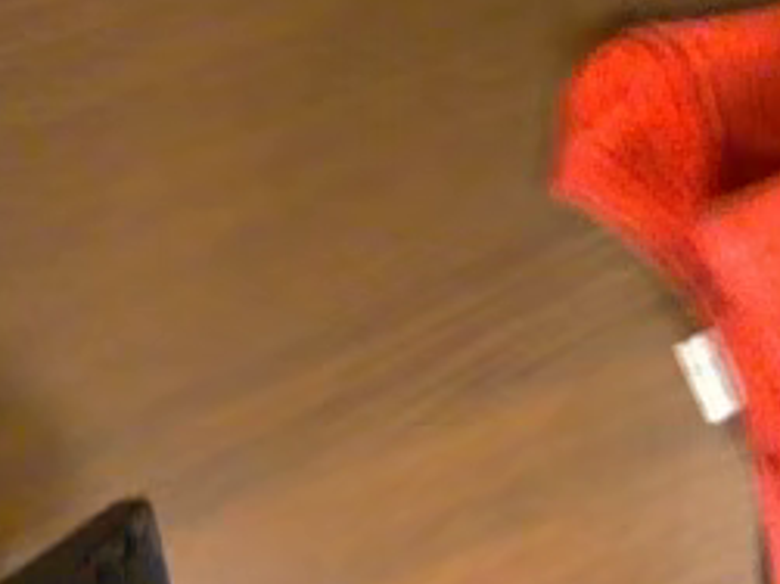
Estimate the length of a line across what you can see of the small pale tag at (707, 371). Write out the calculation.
Physical size ≈ 3.5 cm
Endpoints: (691, 336), (729, 418)
Size in the image = sqrt((729 - 691)^2 + (418 - 336)^2) = 90 px
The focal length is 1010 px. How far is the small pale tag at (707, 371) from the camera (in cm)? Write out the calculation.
Distance = focal length * physical size / size in the image = 1010 * 3.5 / 90 = 39.3 cm
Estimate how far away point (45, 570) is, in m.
0.08
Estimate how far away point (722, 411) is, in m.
0.38
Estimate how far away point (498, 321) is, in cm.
36.7
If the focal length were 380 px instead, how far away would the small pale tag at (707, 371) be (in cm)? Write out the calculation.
Distance = focal length * physical size / size in the image = 380 * 3.5 / 90 = 14.8 cm
